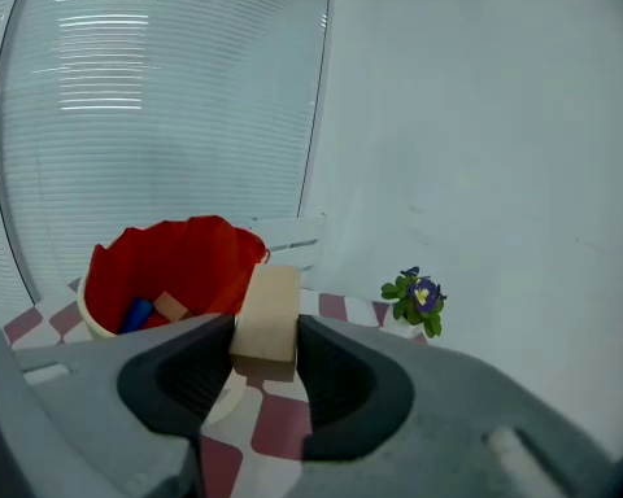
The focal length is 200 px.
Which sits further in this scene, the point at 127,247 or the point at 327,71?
the point at 327,71

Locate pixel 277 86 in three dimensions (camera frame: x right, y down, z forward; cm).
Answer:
(-9.3, -54.3, 51.5)

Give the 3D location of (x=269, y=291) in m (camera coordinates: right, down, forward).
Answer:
(-0.025, 0.026, 0.117)

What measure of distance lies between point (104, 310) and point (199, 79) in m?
0.617

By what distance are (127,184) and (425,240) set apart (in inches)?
39.74

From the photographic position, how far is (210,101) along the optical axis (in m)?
0.426

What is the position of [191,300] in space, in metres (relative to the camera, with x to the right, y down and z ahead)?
(-0.159, 0.075, 0.233)

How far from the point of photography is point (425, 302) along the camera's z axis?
13.07 inches

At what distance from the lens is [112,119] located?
28.2 cm

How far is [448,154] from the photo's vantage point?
570 millimetres

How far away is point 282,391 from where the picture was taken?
265mm

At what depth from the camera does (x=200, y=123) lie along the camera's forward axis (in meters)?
0.441

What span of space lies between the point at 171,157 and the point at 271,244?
17.41 inches

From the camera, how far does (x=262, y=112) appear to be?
0.533 m

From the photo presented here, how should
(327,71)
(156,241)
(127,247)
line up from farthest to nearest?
(327,71), (156,241), (127,247)

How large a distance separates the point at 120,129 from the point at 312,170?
0.655m

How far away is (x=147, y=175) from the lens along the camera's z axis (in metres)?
0.415

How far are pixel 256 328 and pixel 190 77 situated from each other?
2.157 ft

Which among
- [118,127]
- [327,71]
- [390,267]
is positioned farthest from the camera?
[390,267]

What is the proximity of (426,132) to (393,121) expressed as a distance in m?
0.130

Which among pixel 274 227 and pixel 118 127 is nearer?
pixel 118 127

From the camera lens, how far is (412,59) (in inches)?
20.21

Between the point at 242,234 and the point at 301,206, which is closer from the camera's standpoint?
the point at 242,234
